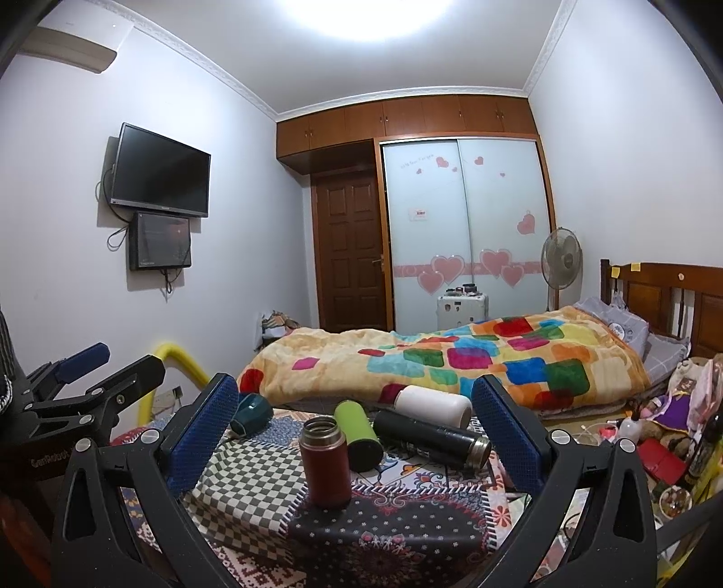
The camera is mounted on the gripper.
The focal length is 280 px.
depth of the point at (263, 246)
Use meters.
2.35
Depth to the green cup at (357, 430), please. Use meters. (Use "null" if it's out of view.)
0.42
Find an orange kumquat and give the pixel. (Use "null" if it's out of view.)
null
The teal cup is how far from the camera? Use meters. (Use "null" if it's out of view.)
0.51
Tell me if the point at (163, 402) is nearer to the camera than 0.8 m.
no
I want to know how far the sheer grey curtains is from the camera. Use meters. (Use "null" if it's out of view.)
null
